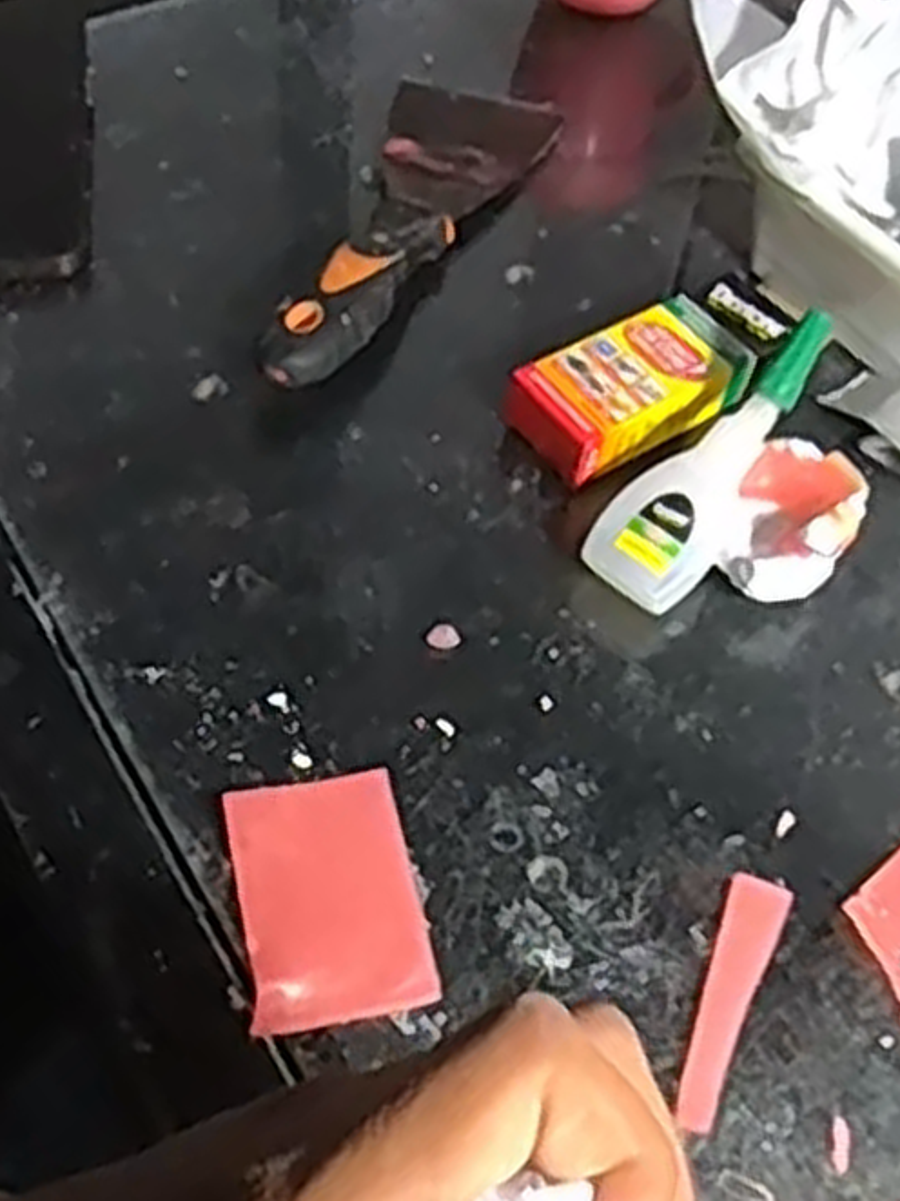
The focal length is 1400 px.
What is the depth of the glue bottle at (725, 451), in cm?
43.3
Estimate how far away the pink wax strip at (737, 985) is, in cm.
35.5
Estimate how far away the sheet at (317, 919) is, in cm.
36.8
